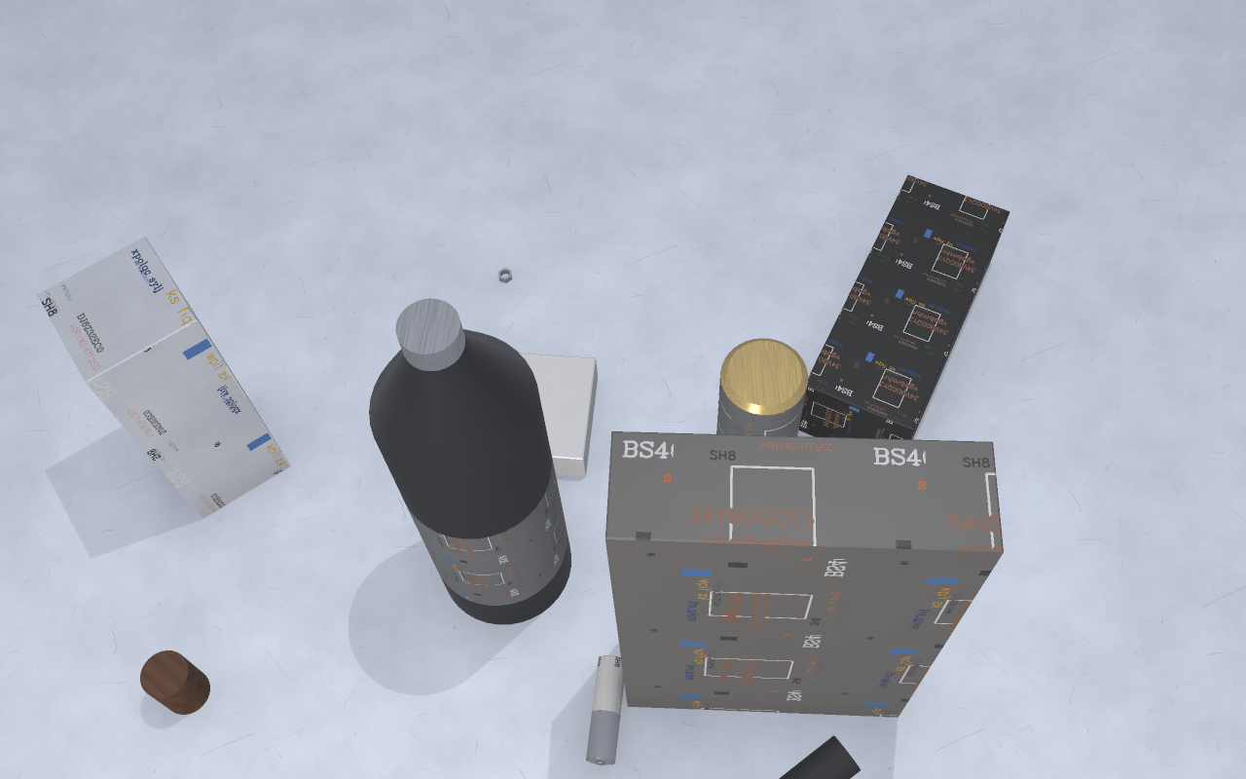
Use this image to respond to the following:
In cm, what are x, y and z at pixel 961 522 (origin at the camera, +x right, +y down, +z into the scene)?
(14.6, 5.7, 55.1)

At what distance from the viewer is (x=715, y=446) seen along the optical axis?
1.878ft

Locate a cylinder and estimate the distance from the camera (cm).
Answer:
(174,683), 78.8 cm

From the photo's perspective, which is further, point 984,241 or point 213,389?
point 984,241

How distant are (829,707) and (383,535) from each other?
32.0 cm

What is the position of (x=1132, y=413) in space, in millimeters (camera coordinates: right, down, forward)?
(359, 17, 897)

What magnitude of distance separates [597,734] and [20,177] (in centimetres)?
65.5

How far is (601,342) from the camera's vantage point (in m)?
0.940

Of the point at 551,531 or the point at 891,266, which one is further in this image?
the point at 891,266

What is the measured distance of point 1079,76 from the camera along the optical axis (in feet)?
3.415

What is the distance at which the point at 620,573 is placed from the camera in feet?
1.941

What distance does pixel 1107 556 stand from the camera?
0.849m

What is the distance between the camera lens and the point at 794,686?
0.750 metres

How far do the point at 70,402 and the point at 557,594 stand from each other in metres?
0.392

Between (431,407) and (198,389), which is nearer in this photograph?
(431,407)

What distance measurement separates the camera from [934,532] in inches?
21.64

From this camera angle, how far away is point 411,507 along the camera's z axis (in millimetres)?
699

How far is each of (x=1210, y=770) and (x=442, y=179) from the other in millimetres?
685
